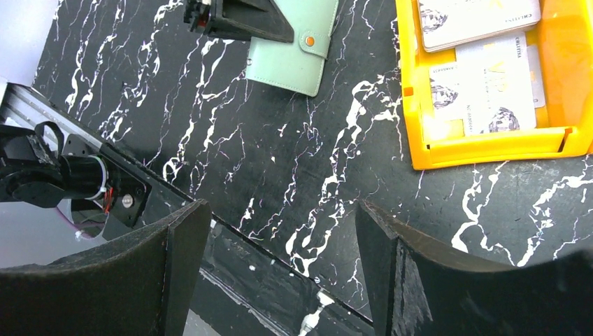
Operator: Camera-to-spot at pixel [116, 292] range? A rough figure will do.
Robot: Approx. 70 millimetres
Operator: Camera-to-spot at pixel [215, 47] range? A rough figure will do.
Robot: Approx. 391 millimetres
Operator: Camera-to-spot at pixel [480, 143] range? A rough figure will do.
Robot: Approx. 232 millimetres
Operator: Camera-to-spot at pixel [405, 169] range? A rough figure will do.
Robot: Approx. 295 millimetres
Operator: Camera-to-spot at pixel [161, 87] range? A rough figure will do.
Robot: Approx. 424 millimetres
Operator: Camera-to-spot at pixel [411, 121] range? A rough figure will do.
Robot: Approx. 228 millimetres
Operator: distance between the spot at pixel [116, 292] and the spot at pixel [215, 47]? A rough figure will do.
Robot: Approx. 377 millimetres
Operator: How far does the spot at pixel [552, 138] lie from the point of view of this shot? A rough figure will do.
Robot: Approx. 217 millimetres
